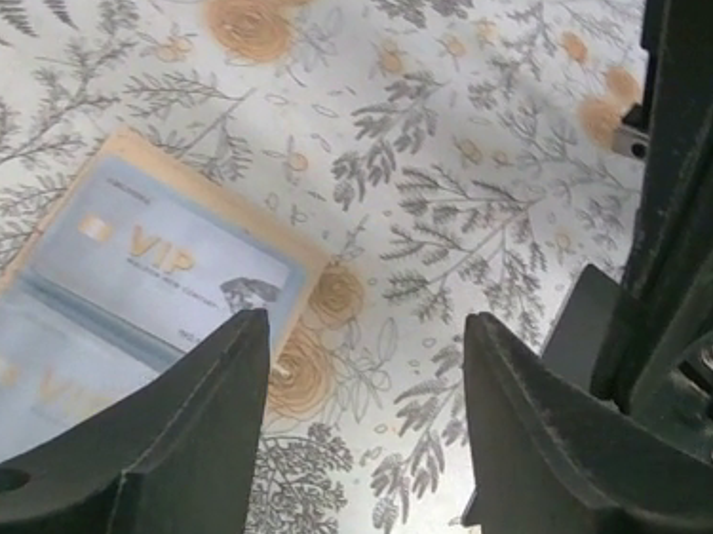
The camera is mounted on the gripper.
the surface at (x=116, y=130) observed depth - 33.8 centimeters
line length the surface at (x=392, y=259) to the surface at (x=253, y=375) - 25.2 centimeters
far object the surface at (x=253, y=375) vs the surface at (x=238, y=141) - the surface at (x=238, y=141)
